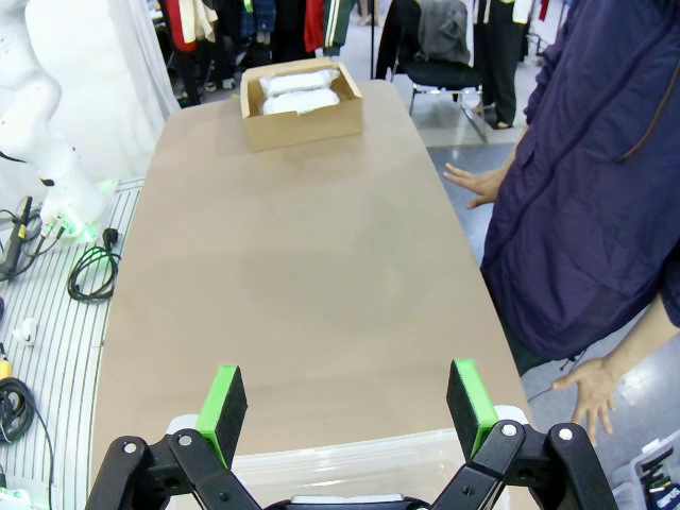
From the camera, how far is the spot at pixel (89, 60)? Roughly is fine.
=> approx. 136 cm
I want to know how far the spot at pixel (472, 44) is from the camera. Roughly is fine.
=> approx. 218 cm
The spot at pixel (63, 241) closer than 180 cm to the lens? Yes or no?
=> yes
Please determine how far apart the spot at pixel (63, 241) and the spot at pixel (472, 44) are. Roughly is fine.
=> approx. 251 cm
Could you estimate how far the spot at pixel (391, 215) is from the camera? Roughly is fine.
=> approx. 65 cm
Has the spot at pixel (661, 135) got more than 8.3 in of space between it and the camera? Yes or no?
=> yes
